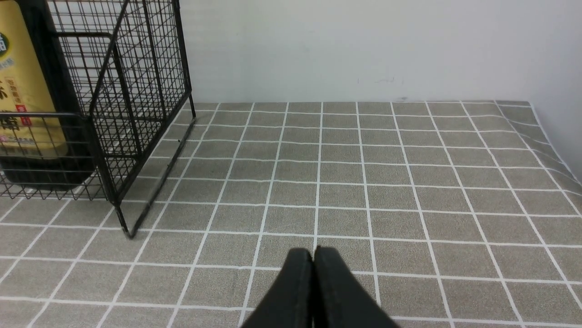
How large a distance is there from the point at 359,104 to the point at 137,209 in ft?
1.125

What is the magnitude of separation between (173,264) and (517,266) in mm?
272

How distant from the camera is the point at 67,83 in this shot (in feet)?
1.094

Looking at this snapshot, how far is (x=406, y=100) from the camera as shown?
595mm

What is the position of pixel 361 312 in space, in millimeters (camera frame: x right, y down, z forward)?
(12, 27, 80)

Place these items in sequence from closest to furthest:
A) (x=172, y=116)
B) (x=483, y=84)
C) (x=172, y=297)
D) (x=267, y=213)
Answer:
(x=172, y=297)
(x=267, y=213)
(x=172, y=116)
(x=483, y=84)

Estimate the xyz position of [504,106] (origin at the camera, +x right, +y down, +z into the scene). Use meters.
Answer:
(0.297, -0.094, 0.600)

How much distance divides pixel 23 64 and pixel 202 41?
268 millimetres

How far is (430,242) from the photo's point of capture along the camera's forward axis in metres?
0.352

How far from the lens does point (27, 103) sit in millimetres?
311

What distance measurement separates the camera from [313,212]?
38.2cm

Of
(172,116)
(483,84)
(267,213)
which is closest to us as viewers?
(267,213)

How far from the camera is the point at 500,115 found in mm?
574

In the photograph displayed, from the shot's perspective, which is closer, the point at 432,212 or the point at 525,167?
the point at 432,212

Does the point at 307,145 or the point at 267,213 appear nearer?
the point at 267,213

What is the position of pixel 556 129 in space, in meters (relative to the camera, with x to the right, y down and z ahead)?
(0.372, -0.061, 0.601)

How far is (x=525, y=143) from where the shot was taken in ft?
1.659

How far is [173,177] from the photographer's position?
423mm

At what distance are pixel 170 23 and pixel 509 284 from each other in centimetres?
42.2

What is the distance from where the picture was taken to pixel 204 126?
1.703ft

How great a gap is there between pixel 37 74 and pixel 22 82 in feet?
0.039

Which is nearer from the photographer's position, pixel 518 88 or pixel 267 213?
pixel 267 213

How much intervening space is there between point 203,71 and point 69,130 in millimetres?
252
